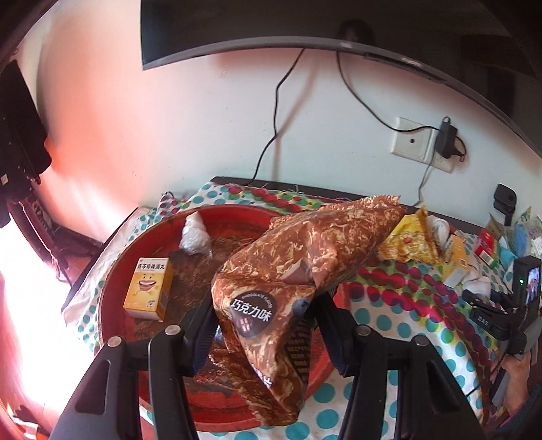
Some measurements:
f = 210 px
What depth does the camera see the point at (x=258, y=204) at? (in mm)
421mm from the camera.
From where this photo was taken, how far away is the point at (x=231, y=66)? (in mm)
The camera is 327mm from the point at (x=231, y=66).
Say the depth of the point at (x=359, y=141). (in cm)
About 38.1cm from the camera.
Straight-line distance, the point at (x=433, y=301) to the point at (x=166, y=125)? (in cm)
Straight line: 69.1cm.
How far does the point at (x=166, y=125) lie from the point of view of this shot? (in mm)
The point at (x=166, y=125) sits about 452mm away.
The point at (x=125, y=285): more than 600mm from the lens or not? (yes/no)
no
